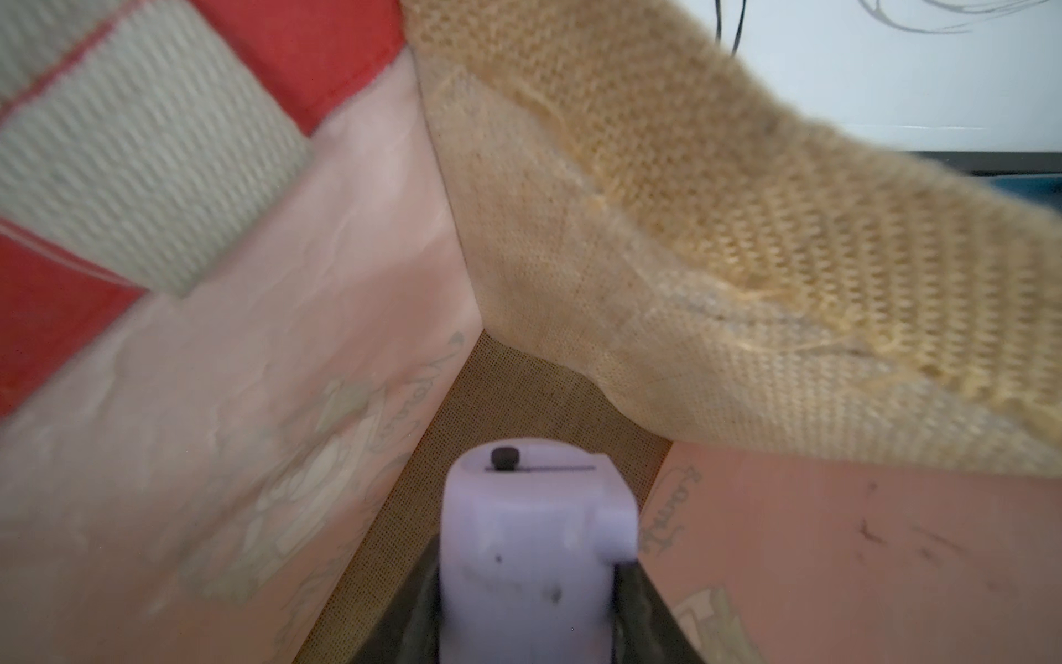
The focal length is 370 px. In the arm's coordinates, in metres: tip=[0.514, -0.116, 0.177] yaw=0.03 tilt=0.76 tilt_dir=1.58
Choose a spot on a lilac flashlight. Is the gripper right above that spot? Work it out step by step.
Lilac flashlight: at (534, 517)
Spot straight below the gripper: (527, 545)
Gap right in the picture ≈ 0.000 m
Gap up in the picture ≈ 0.010 m
Picture right, in the arm's axes = (cos(yaw), sin(yaw)) = (cos(0.03), sin(0.03)) = (1.000, 0.030)
Picture up, in the arm's axes = (-sin(yaw), cos(yaw)) = (-0.030, 1.000)
Move = gap right · picture right + gap up · picture up = 0.000 · (1.000, 0.030) + 0.010 · (-0.030, 1.000) = (0.000, 0.010) m
New position = tip + move = (0.514, -0.116) + (0.000, 0.010) = (0.514, -0.106) m
Length of the move = √(0.000² + 0.010²) = 0.010 m
Lined up (within 0.02 m)? 0.010 < 0.02, so yes
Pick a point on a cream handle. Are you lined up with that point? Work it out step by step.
Cream handle: at (132, 166)
Spot straight below the gripper: (527, 545)
Gap right in the picture ≈ -0.063 m
Gap up in the picture ≈ 0.062 m
Picture right, in the arm's axes = (cos(yaw), sin(yaw)) = (cos(0.03), sin(0.03)) = (1.000, 0.030)
Picture up, in the arm's axes = (-sin(yaw), cos(yaw)) = (-0.030, 1.000)
Move = gap right · picture right + gap up · picture up = -0.063 · (1.000, 0.030) + 0.062 · (-0.030, 1.000) = (-0.065, 0.060) m
New position = tip + move = (0.514, -0.116) + (-0.065, 0.060) = (0.449, -0.056) m
Length of the move = √((-0.065)² + 0.060²) = 0.088 m
Lined up (within 0.02 m)? 0.088 ≥ 0.02, so no
